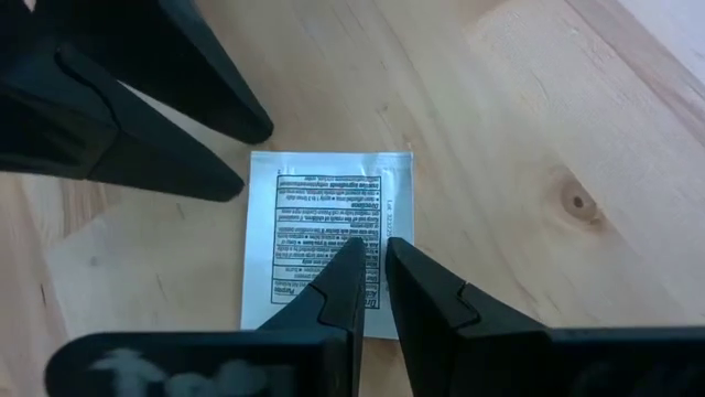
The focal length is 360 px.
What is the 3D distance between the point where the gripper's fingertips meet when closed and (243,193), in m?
0.049

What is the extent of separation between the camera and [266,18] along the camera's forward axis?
0.403 feet

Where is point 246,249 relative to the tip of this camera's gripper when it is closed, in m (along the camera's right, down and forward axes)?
(-0.043, -0.003, 0.000)

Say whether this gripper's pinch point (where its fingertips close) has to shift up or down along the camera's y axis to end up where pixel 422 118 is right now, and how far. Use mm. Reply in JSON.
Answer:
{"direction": "up", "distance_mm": 42}

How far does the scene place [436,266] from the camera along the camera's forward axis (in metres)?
0.085

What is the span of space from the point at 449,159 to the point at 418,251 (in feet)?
0.093

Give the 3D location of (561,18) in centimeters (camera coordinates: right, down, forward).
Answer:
(6.1, -5.2, 10.3)

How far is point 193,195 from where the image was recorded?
9.6cm

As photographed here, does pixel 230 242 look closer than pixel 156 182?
No

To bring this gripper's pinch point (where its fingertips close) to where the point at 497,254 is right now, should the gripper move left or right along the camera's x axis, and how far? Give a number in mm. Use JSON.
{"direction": "right", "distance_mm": 28}

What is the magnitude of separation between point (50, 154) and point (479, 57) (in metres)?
0.110

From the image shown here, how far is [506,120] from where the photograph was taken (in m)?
0.101

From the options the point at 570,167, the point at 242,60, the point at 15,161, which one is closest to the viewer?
the point at 15,161

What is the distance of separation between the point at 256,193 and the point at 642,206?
106 millimetres

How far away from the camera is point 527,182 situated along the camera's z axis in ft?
0.318

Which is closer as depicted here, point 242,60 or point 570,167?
point 570,167

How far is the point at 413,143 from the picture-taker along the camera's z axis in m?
0.105

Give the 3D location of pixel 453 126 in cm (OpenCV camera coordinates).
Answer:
(2.9, -2.0, 10.4)

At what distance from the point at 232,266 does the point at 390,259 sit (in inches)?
1.89

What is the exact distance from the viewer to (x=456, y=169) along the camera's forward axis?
3.98 inches

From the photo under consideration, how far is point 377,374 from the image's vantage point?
96 mm

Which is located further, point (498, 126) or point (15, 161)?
point (498, 126)

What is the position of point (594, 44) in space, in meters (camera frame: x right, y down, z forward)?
(0.068, -0.043, 0.100)

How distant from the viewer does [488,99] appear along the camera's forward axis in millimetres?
103

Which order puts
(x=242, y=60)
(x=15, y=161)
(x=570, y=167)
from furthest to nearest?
(x=242, y=60), (x=570, y=167), (x=15, y=161)

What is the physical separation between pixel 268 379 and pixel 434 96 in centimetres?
9.2

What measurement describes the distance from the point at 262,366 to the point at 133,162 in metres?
0.067
